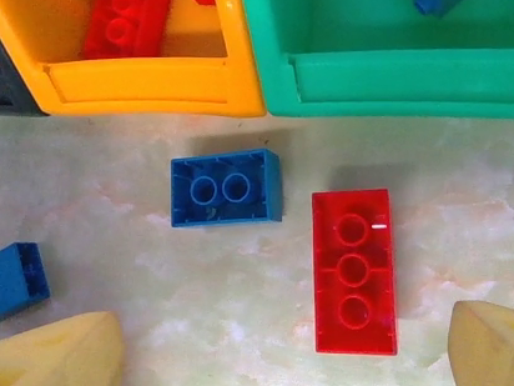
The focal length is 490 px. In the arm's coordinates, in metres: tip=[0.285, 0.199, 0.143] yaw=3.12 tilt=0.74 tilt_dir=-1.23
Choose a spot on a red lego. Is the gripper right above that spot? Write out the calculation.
Red lego: at (353, 251)
Spot straight below the gripper: (369, 294)
Offset right in the image: about -0.005 m
Offset up in the image: about 0.017 m
Image right, in the arm's axes = (cos(yaw), sin(yaw)) = (cos(3.12), sin(3.12)) = (-1.000, 0.022)
Image up, in the arm's axes = (-sin(yaw), cos(yaw)) = (-0.022, -1.000)
Move = offset right * image right + offset up * image up = -0.005 * (-1.000, 0.022) + 0.017 * (-0.022, -1.000) = (0.005, -0.017) m
Goal = tip + move = (0.285, 0.199) + (0.005, -0.017) = (0.290, 0.182) m
Length of the move = sqrt(0.005^2 + (-0.017)^2) = 0.018 m
Lined up (within 0.02 m)? 0.018 < 0.02, so yes
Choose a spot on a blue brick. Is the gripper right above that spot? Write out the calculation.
Blue brick: at (226, 188)
Spot straight below the gripper: (369, 294)
Offset right in the image: about -0.061 m
Offset up in the image: about 0.047 m
Image right, in the arm's axes = (cos(yaw), sin(yaw)) = (cos(3.12), sin(3.12)) = (-1.000, 0.022)
Image up, in the arm's axes = (-sin(yaw), cos(yaw)) = (-0.022, -1.000)
Move = offset right * image right + offset up * image up = -0.061 * (-1.000, 0.022) + 0.047 * (-0.022, -1.000) = (0.060, -0.048) m
Goal = tip + move = (0.285, 0.199) + (0.060, -0.048) = (0.345, 0.151) m
Length of the move = sqrt(0.060^2 + (-0.048)^2) = 0.077 m
Lined up (within 0.02 m)? 0.077 >= 0.02, so no
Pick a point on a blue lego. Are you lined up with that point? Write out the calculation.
Blue lego: at (6, 281)
Spot straight below the gripper: (369, 294)
Offset right in the image: about -0.189 m
Offset up in the image: about 0.006 m
Image right, in the arm's axes = (cos(yaw), sin(yaw)) = (cos(3.12), sin(3.12)) = (-1.000, 0.022)
Image up, in the arm's axes = (-sin(yaw), cos(yaw)) = (-0.022, -1.000)
Move = offset right * image right + offset up * image up = -0.189 * (-1.000, 0.022) + 0.006 * (-0.022, -1.000) = (0.189, -0.010) m
Goal = tip + move = (0.285, 0.199) + (0.189, -0.010) = (0.474, 0.189) m
Length of the move = sqrt(0.189^2 + (-0.010)^2) = 0.189 m
Lined up (within 0.02 m)? 0.189 >= 0.02, so no
